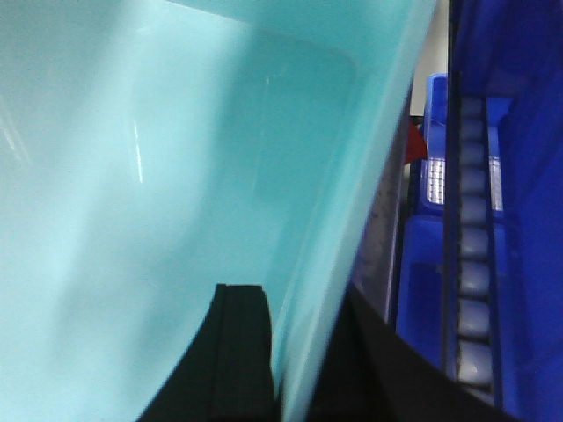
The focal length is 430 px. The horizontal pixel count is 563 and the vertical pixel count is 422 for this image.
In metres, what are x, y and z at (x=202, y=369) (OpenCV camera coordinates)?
(-0.014, 0.032, 0.081)

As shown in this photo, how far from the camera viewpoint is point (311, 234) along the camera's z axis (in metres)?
0.17

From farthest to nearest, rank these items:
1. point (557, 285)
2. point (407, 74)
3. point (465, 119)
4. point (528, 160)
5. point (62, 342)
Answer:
1. point (465, 119)
2. point (528, 160)
3. point (557, 285)
4. point (62, 342)
5. point (407, 74)

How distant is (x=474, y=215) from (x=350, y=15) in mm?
328

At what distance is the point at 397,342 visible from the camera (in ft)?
0.28

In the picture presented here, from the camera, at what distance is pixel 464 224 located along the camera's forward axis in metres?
0.42

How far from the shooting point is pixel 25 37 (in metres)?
0.20

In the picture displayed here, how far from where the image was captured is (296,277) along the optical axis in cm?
16.9

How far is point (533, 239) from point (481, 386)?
0.407 ft

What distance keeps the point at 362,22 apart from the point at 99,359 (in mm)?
170

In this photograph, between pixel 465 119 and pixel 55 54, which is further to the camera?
pixel 465 119

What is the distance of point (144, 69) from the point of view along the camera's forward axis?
19.7cm

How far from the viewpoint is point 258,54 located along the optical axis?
0.626 ft

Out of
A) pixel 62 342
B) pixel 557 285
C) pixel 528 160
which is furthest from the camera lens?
pixel 528 160

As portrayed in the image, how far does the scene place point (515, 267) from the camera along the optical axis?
14.74 inches

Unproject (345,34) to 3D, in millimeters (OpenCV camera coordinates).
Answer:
(24, -61, 164)

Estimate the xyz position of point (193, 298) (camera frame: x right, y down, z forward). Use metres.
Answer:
(-0.038, 0.045, 0.192)

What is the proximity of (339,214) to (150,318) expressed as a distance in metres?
0.11

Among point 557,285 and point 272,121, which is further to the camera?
point 557,285

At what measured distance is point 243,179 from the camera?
19.2 centimetres

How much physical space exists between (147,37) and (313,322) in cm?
15.9

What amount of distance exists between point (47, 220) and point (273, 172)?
10.3cm

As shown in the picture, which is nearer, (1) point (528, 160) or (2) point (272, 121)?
(2) point (272, 121)
